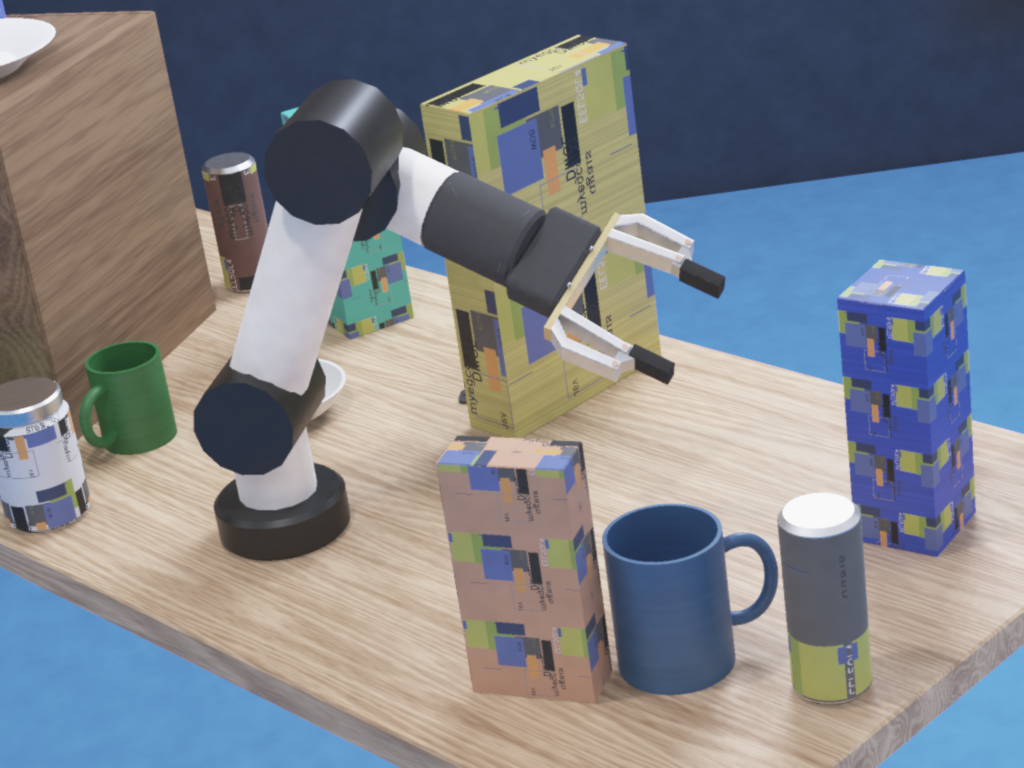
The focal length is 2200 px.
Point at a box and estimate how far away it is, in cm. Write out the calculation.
Position in the image: (526, 567)
Opposite edges: (454, 578), (597, 560)
Size in pixels = √((597 − 454)² + (578 − 560)²) = 144 px
True size ≈ 9.6 cm
Depth = focal length × true size ÷ size in pixels = 2200 × 9.6 ÷ 144 = 146.7 cm
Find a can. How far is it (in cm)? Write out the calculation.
Position in the image: (825, 598)
Opposite edges: (816, 493), (835, 704)
Size in pixels = √((835 − 816)² + (704 − 493)²) = 212 px
True size ≈ 14.0 cm
Depth = focal length × true size ÷ size in pixels = 2200 × 14.0 ÷ 212 = 145.3 cm
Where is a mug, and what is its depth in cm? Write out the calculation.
Position in the image: (128, 399)
Opposite edges: (110, 345), (134, 454)
Size in pixels = √((134 − 110)² + (454 − 345)²) = 112 px
True size ≈ 10.1 cm
Depth = focal length × true size ÷ size in pixels = 2200 × 10.1 ÷ 112 = 198.4 cm
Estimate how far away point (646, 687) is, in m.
1.478
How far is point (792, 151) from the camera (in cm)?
428.4
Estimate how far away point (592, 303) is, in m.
1.865
